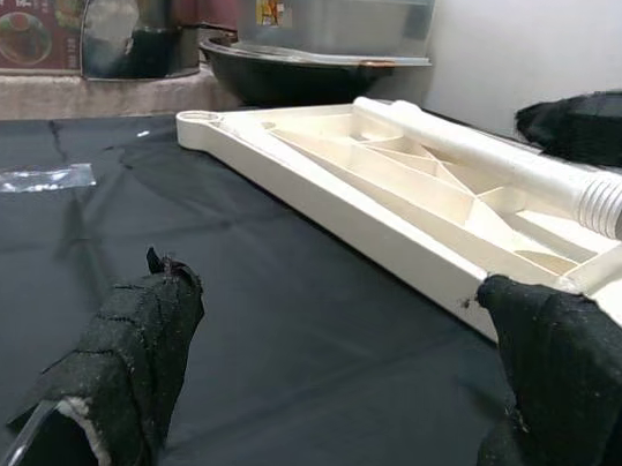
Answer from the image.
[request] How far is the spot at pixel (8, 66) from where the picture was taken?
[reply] ~82.2 centimeters
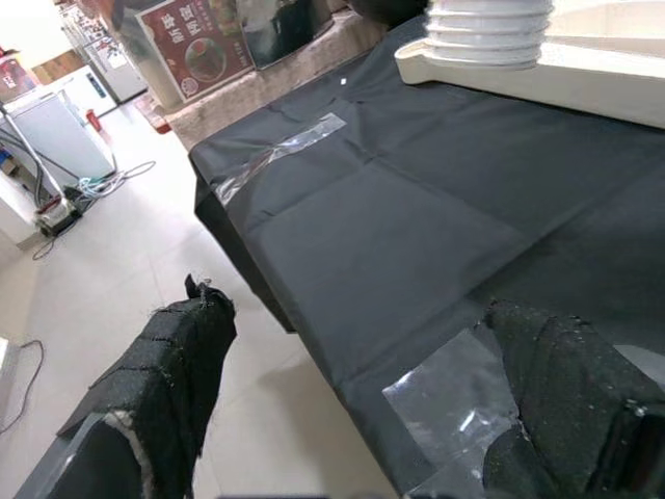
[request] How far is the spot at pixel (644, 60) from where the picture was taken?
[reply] ~29.1 centimeters
